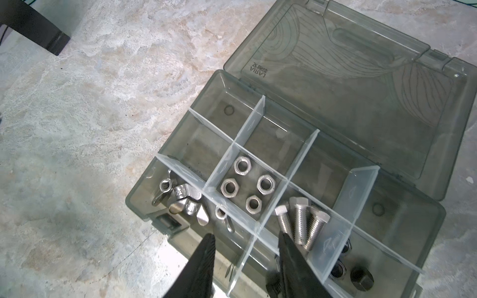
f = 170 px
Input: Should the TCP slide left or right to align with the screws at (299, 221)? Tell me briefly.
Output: I'd say right.
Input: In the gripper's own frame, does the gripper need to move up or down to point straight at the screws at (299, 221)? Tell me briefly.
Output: It's down in the gripper's frame.
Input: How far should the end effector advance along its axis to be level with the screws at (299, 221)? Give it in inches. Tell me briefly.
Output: About 3.2 inches.
